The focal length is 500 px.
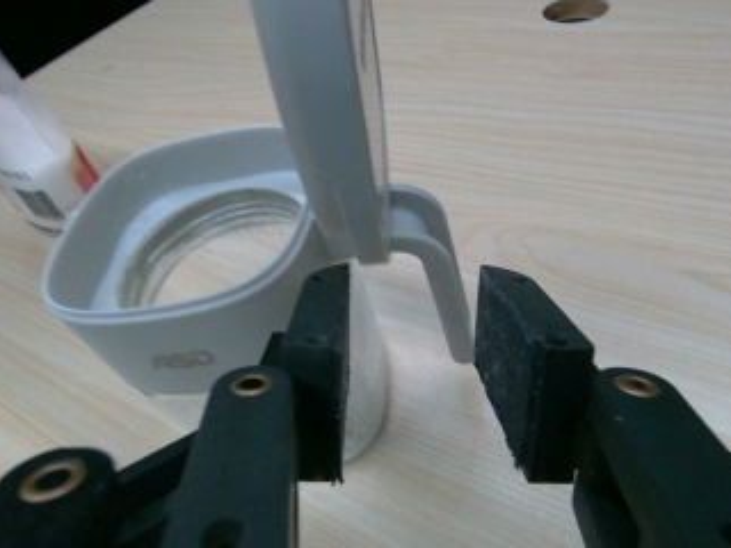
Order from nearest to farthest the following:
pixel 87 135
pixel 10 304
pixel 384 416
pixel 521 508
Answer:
pixel 521 508, pixel 384 416, pixel 10 304, pixel 87 135

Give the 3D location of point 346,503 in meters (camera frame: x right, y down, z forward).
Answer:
(-0.007, 0.083, 0.179)

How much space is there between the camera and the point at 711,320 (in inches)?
7.63

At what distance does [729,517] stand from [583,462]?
0.03m

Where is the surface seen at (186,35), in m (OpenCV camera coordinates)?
(-0.194, -0.259, 0.537)

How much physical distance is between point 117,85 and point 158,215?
399mm

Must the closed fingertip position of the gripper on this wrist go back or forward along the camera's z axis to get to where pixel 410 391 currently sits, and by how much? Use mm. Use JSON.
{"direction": "forward", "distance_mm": 91}

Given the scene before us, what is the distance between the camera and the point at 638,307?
205 mm

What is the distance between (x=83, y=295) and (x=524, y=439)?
0.427ft

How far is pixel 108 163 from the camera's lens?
1.258 feet

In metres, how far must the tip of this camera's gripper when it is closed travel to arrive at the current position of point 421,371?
0.10

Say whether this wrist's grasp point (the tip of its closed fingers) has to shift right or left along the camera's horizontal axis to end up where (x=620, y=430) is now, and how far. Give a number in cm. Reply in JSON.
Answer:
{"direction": "right", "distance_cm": 2.1}

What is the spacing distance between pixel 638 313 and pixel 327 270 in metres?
0.16

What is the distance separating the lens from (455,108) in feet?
1.09

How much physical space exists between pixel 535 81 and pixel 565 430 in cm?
31.3

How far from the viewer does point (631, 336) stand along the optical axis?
0.646 feet

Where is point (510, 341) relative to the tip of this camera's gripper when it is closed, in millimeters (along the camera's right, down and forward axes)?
(14, 5, -29)

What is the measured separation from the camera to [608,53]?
337mm

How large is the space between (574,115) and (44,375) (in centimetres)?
32.9

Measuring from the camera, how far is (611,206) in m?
0.24

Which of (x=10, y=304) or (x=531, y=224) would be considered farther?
(x=10, y=304)

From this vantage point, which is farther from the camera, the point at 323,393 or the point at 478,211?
the point at 478,211

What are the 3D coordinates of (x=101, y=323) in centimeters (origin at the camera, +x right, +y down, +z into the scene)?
(-6.1, 1.1, 11.6)

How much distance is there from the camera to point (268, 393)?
0.07 metres

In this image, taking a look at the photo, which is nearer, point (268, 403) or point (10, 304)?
point (268, 403)

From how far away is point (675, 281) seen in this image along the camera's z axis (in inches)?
8.24

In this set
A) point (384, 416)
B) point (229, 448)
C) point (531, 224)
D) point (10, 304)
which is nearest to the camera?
point (229, 448)
